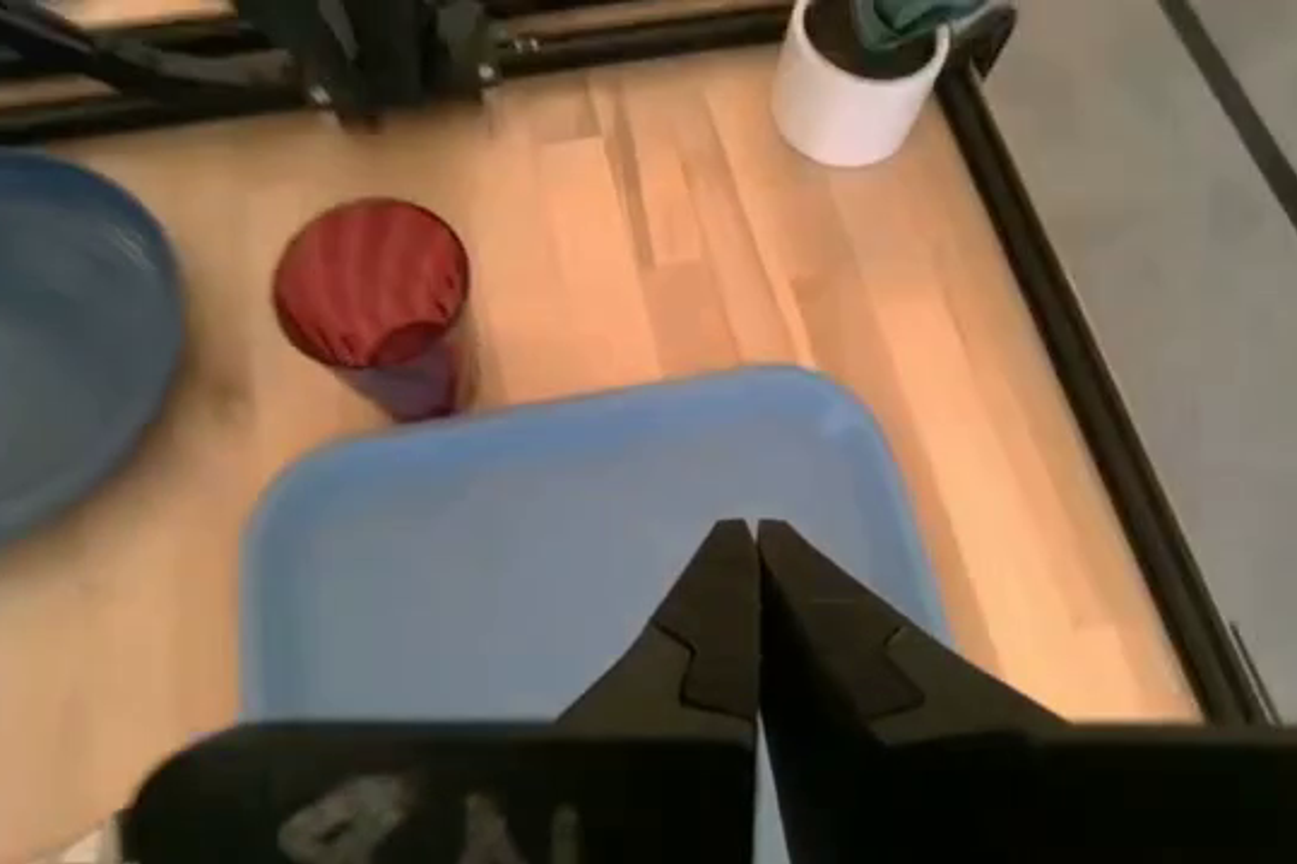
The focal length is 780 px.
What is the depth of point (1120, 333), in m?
1.418
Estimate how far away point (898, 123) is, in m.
0.508
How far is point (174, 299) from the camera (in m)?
0.448
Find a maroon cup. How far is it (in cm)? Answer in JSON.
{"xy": [369, 287], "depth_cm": 39.3}
